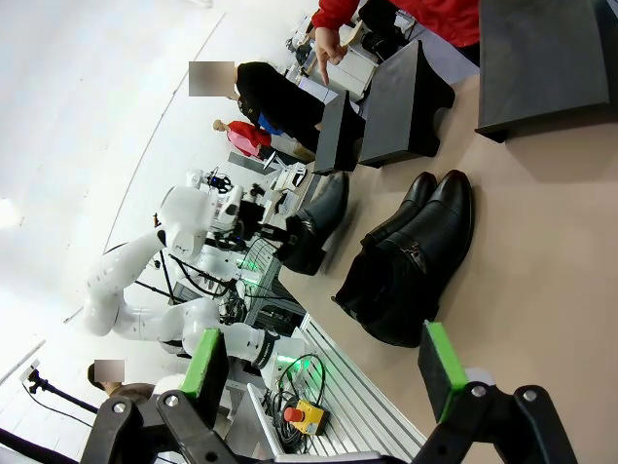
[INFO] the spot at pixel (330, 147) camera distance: 41.1 inches
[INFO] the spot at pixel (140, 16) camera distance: 142.6 inches
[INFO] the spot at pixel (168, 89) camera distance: 158.8 inches
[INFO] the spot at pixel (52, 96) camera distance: 137.0 inches
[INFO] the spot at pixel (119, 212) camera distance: 166.0 inches
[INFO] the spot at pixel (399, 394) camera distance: 17.5 inches
